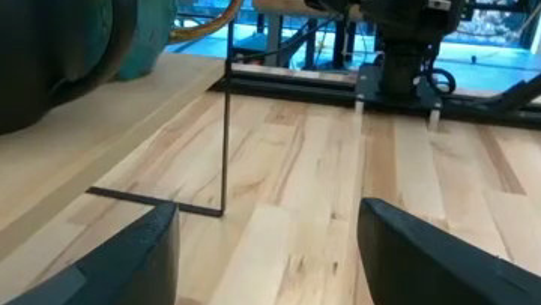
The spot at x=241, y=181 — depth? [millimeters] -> about 526 mm
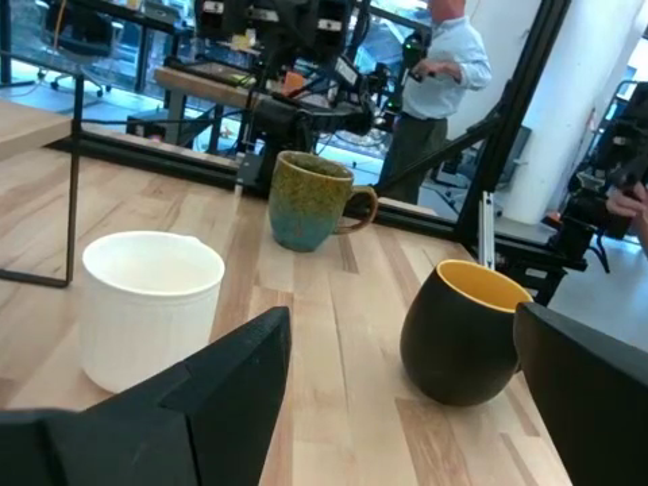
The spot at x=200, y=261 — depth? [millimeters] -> about 332 mm
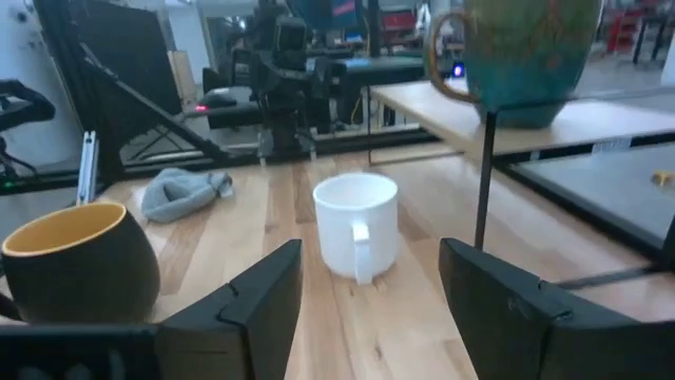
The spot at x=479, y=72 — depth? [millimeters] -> about 294 mm
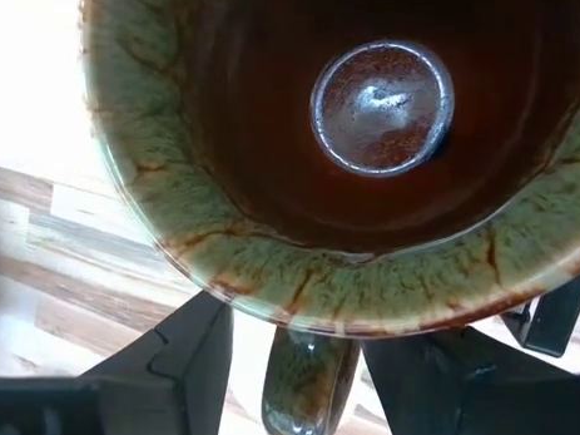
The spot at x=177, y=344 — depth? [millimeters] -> about 67 mm
